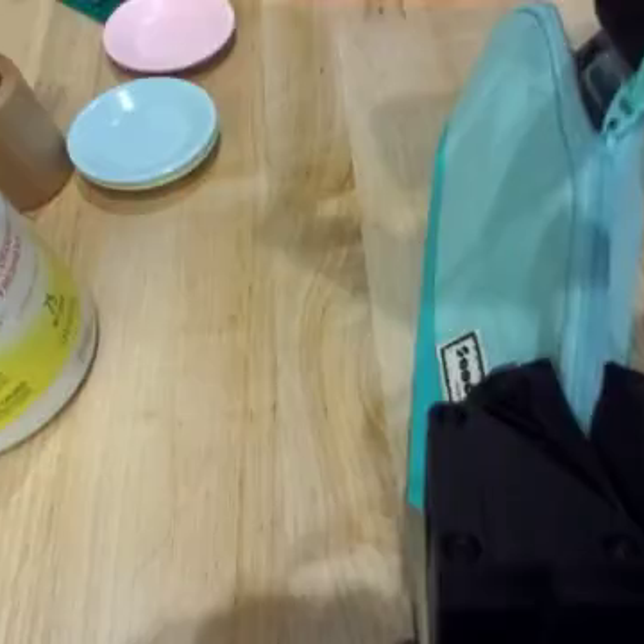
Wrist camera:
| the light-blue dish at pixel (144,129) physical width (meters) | 0.081 |
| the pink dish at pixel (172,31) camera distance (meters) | 0.401 |
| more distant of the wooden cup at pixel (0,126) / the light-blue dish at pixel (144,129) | light-blue dish |
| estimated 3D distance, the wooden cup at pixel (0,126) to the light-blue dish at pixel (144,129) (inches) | 2.7 |
